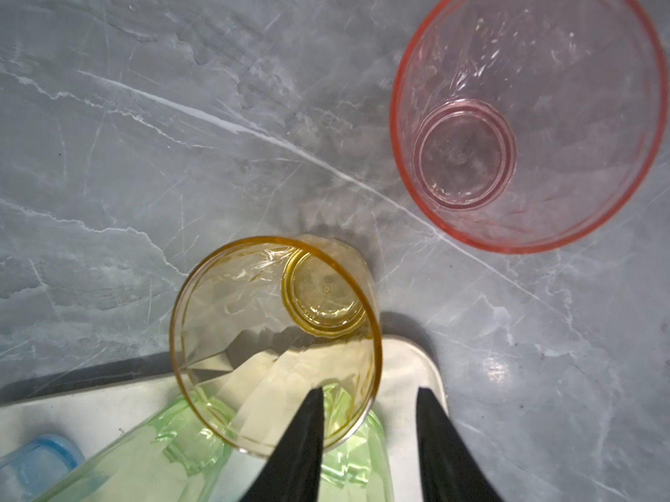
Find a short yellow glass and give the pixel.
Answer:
(274, 344)

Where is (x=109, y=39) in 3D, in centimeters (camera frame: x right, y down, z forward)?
(-15.2, -13.5, 20.7)

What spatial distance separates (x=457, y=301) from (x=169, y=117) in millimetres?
229

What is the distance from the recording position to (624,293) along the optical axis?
0.158 m

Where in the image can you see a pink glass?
(526, 126)

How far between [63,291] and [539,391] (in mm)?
356

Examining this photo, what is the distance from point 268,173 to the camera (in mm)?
197

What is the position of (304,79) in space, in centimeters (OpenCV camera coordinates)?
(-1.8, -10.5, 18.3)

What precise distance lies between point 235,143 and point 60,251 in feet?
0.527

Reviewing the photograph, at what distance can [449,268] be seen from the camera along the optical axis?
0.588ft

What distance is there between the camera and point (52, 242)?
0.787ft

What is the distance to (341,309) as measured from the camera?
0.197 m

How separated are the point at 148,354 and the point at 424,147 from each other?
0.250 meters

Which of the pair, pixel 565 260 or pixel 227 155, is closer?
pixel 565 260

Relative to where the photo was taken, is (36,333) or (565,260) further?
(36,333)

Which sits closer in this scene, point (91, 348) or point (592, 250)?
point (592, 250)

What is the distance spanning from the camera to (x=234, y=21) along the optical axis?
0.187 m

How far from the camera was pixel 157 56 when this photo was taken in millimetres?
202

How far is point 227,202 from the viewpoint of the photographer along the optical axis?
206 millimetres
